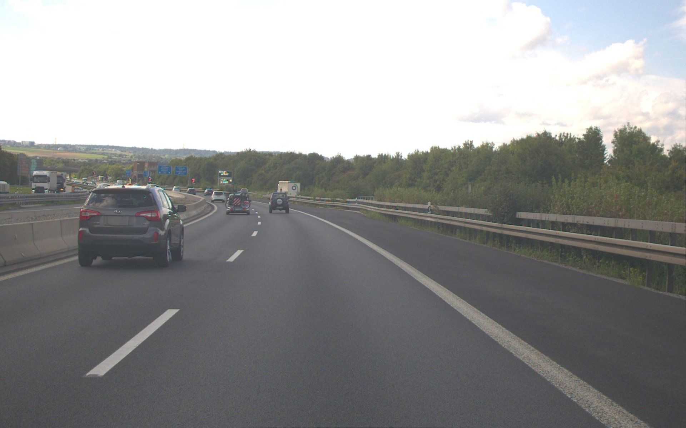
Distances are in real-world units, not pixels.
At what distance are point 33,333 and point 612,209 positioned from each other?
16516 millimetres

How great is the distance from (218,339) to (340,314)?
3045mm

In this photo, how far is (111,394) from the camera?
9340 mm

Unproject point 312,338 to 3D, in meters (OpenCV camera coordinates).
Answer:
(-0.30, 1.38, 13.13)

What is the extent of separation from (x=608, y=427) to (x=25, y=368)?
5228 millimetres

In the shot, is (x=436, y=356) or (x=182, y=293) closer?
(x=436, y=356)

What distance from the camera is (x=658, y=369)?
1113 cm

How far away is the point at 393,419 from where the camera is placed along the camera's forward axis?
27.8 feet

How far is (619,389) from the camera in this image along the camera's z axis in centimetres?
997

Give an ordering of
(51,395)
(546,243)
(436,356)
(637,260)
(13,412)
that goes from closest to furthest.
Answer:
1. (13,412)
2. (51,395)
3. (436,356)
4. (637,260)
5. (546,243)

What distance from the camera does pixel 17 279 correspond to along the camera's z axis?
2164cm

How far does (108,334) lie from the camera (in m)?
13.6

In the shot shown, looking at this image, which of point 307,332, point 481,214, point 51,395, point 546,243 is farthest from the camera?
point 481,214

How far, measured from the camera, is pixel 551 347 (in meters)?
12.5

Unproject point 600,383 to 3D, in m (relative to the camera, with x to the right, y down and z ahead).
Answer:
(2.15, 1.44, 10.15)

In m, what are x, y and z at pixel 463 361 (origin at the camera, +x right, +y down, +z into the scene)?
(1.15, 1.41, 11.46)

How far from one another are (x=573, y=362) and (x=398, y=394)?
2.65 meters

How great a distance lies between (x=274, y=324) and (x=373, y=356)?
310cm

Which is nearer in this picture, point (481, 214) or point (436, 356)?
point (436, 356)

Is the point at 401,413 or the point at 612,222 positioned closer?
the point at 401,413

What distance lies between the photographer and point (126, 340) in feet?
42.2

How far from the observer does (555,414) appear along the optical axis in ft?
28.4

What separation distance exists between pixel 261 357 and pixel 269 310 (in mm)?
4677
